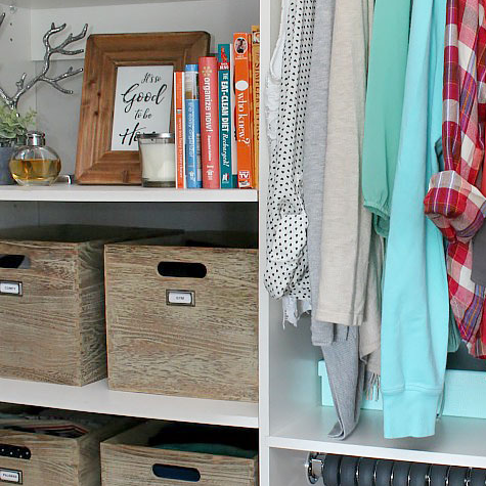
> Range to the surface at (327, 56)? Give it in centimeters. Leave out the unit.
189
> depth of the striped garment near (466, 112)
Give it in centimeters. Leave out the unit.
180
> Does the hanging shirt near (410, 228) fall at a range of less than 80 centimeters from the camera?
No
